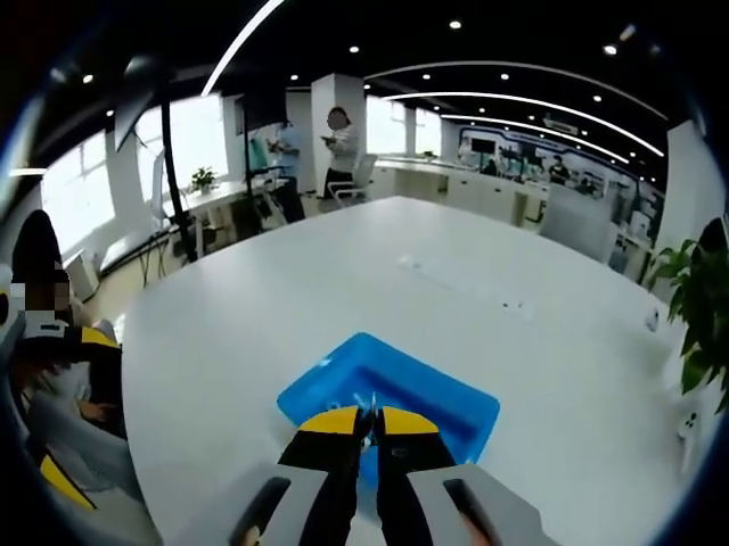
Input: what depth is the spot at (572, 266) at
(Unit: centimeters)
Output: 51.2 centimeters
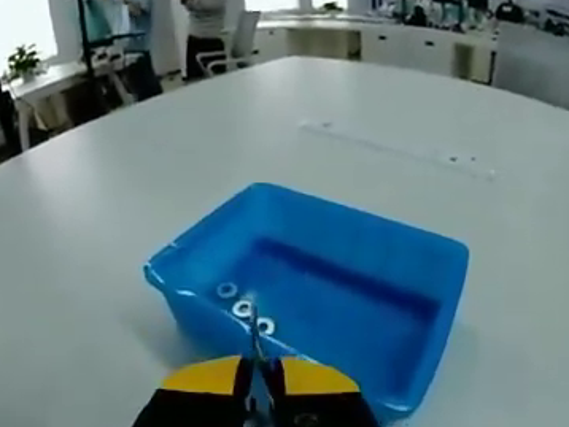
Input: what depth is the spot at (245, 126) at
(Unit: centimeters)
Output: 52.6 centimeters
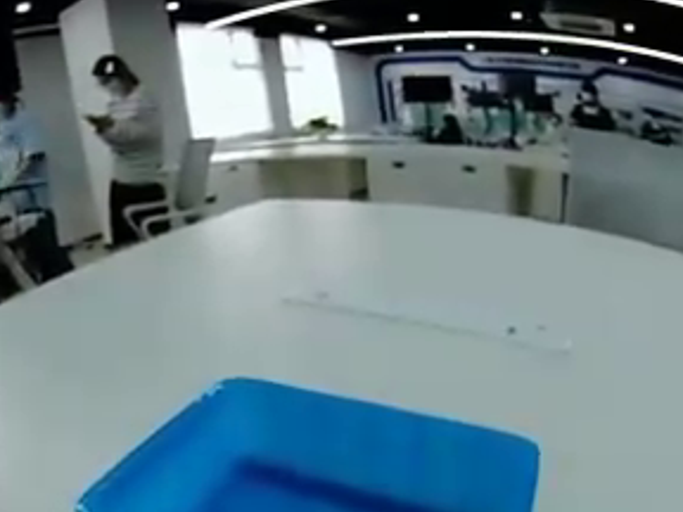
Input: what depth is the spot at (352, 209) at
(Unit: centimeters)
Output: 102.6 centimeters
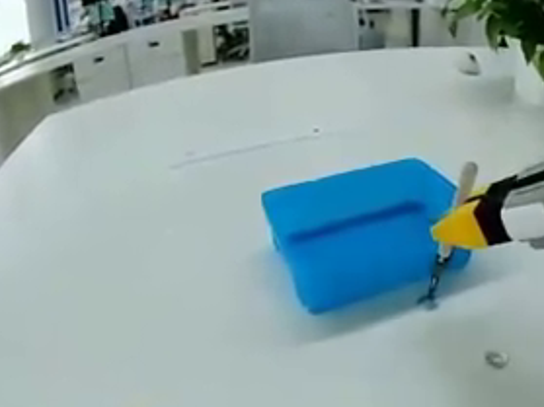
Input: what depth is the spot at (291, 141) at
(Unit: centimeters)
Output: 60.8 centimeters
